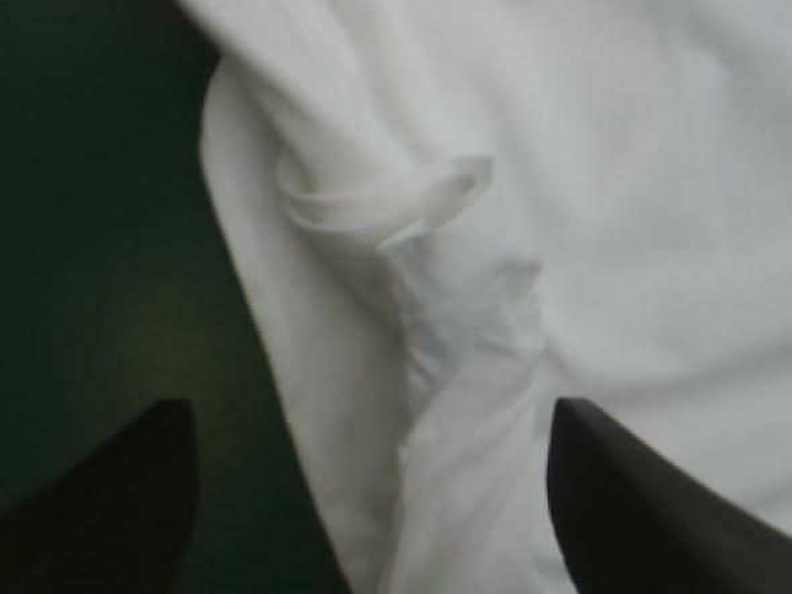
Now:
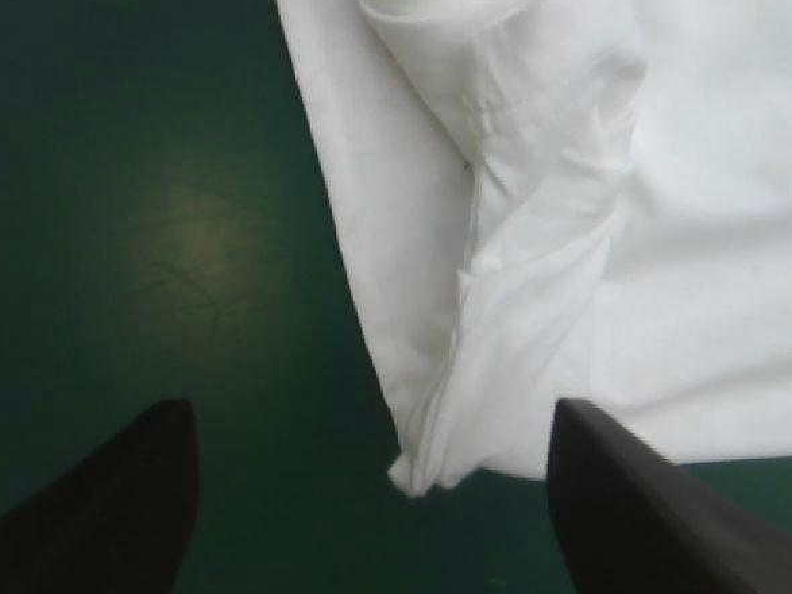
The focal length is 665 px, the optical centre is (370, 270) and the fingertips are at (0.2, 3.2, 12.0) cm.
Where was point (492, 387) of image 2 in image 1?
[440, 557]
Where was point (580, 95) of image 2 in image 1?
[484, 295]
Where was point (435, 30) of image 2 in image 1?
[349, 238]
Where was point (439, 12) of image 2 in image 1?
[352, 222]
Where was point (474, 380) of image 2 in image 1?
[421, 550]
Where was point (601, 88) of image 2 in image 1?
[504, 282]
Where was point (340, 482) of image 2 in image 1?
out of view
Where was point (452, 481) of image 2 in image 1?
out of view
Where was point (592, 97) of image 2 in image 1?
[498, 291]
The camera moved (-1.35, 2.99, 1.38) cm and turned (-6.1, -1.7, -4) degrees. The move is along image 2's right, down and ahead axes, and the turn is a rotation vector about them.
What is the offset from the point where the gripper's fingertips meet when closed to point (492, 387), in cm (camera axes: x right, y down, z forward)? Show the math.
In image 1: (440, 557)
Lens distortion: small
With the camera's turn undone = (440, 557) rotated by (6.1, 1.7, 4) degrees = (440, 482)
Shift in y = 482 - 387 = 95 px
Pixels from centre = 482 - 270 = 212 px
Depth = (focal length * move down - pixels from centre * move ahead) / shift = (665 * 2.99 - 212 * 1.38) / 95 = (1988.35 - 292.56) / 95 = 1695.79 / 95 = 17.9 cm
Right of the camera = (x - centre x) * depth / focal length = (492 - 370) * 17.9 / 665 = 3.3 cm
Down from the camera = (y - centre y) * depth / focal length = (387 - 270) * 17.9 / 665 = 3.1 cm
Offset = (right, down, depth) - fingertips = (3.3, 3.1, 17.9) - (0.2, 3.2, 12.0) = (3.1, -0.1, 5.9) cm
If I closed now, would that point be between the fingertips? no
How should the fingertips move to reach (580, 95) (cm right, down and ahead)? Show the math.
In image 1: (484, 295)
Lens distortion: small
With the camera's turn undone = (484, 295) rotated by (6.1, 1.7, 4) degrees = (505, 233)
Shift in y = 233 - 95 = 138 px
Pixels from centre = 233 - 270 = -37 px
Depth = (focal length * move down - pixels from centre * move ahead) / shift = (665 * 2.99 - (-37) * 1.38) / 138 = (1988.35 - (-51.06)) / 138 = 2039.41 / 138 = 14.8 cm
Right of the camera = (x - centre x) * depth / focal length = (580 - 370) * 14.8 / 665 = 4.7 cm
Down from the camera = (y - centre y) * depth / focal length = (95 - 270) * 14.8 / 665 = -3.9 cm
Offset = (right, down, depth) - fingertips = (4.7, -3.9, 14.8) - (0.2, 3.2, 12.0) = (4.5, -7.1, 2.8) cm
If I closed now, would that point be between the fingertips? no
